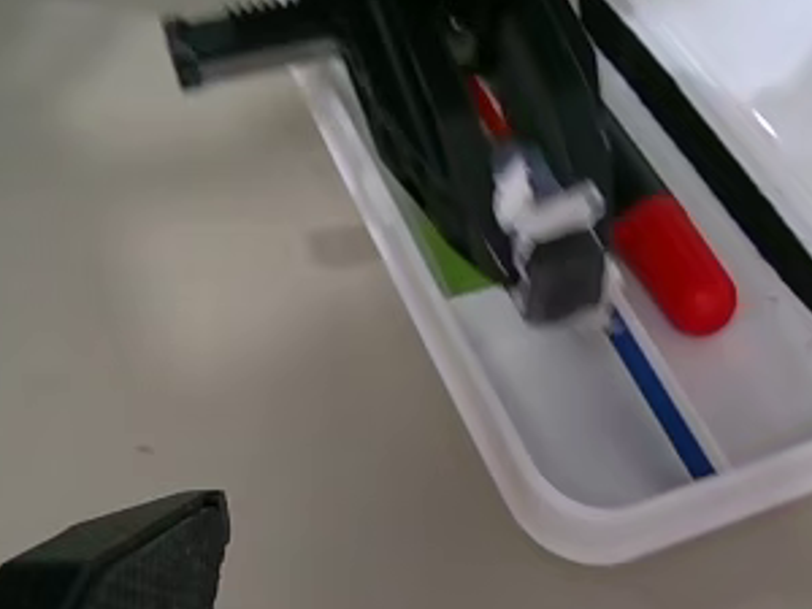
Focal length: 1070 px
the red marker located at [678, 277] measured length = 4 centimetres.
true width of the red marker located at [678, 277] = 2 centimetres.
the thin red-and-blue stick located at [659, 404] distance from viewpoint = 23 centimetres.
